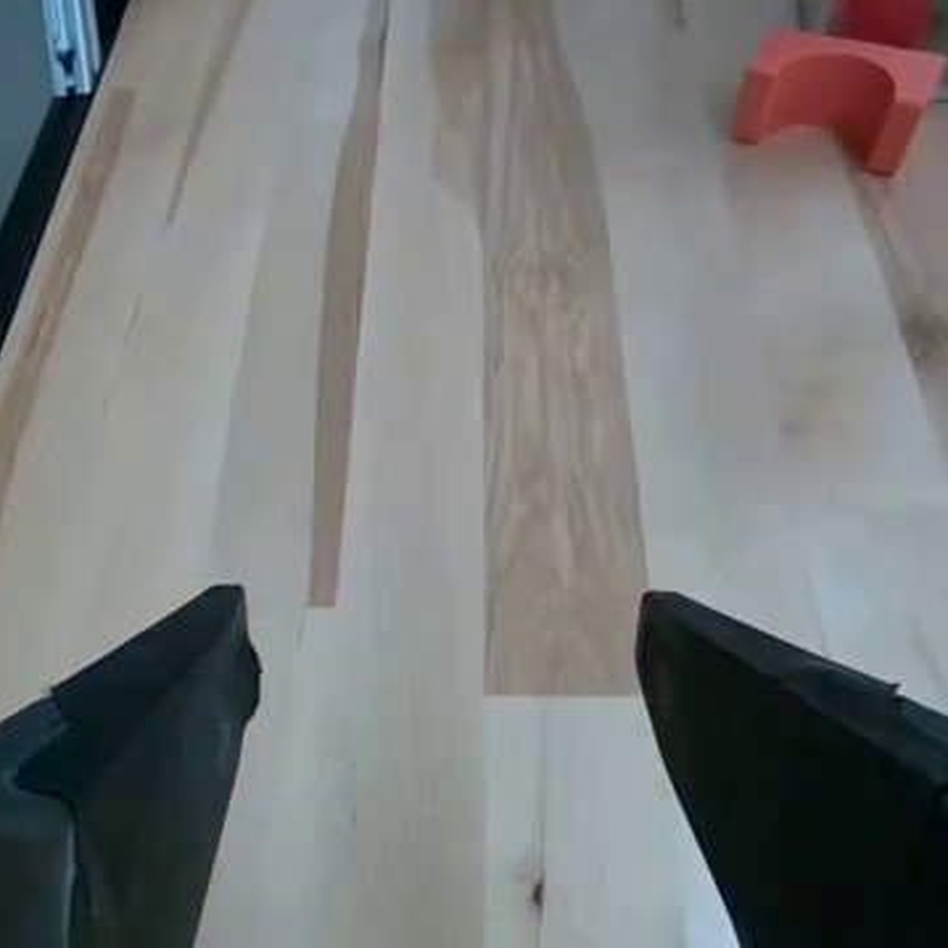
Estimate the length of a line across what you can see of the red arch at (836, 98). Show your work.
Actual size: about 6.1 cm
Opposite edges: (742, 76), (922, 118)
Size in pixels = sqrt((922 - 742)^2 + (118 - 76)^2) = 185 px
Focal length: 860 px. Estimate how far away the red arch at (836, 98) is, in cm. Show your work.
Depth = focal length * actual size / size in pixels = 860 * 6.1 / 185 = 28.4 cm
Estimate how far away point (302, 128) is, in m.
0.37
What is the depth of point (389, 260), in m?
0.33
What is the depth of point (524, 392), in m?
0.28
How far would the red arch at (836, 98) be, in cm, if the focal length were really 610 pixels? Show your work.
Depth = focal length * actual size / size in pixels = 610 * 6.1 / 185 = 20.1 cm
